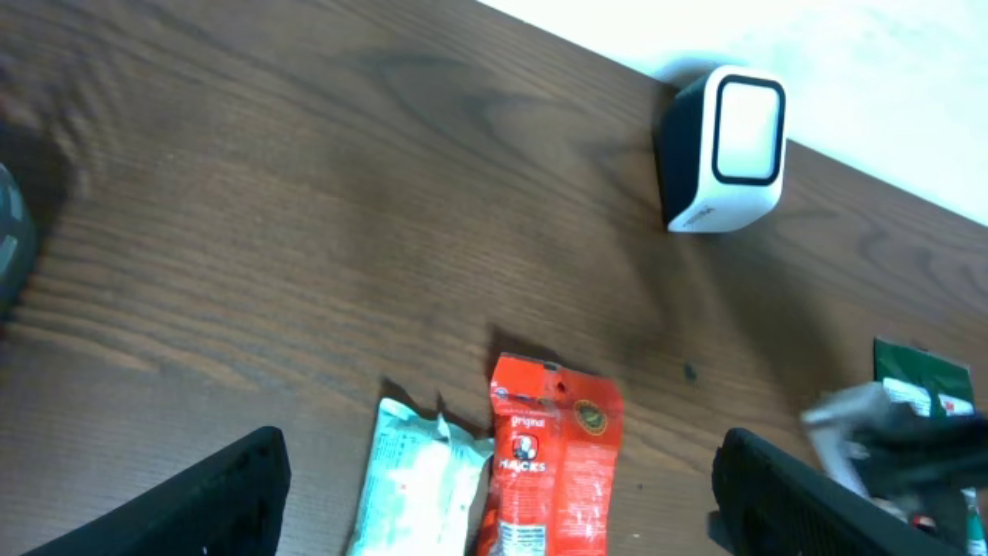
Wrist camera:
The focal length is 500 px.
How far do the arm's fingertips sit from the packet at (558, 403)? Report lengths in m.

around 0.268 meters

